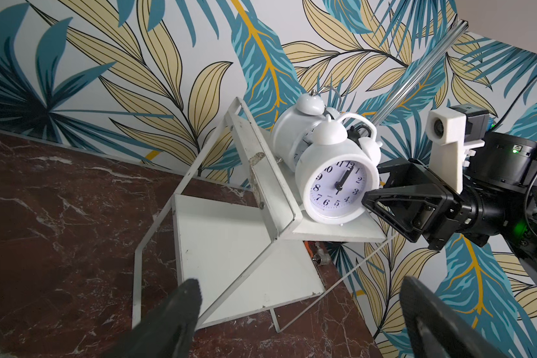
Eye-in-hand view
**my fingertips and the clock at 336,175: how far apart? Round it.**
The Euclidean distance from the gripper fingertips to the clock at 336,175 is 16 cm.

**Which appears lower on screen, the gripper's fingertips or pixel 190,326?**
Pixel 190,326 is lower in the image.

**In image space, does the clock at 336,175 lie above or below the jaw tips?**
The clock at 336,175 appears above the jaw tips in the photo.

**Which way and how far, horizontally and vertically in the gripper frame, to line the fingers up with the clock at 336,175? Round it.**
To line the gripper up with the clock at 336,175 in its own frame, it should move 4 cm to the right and 4 cm down.

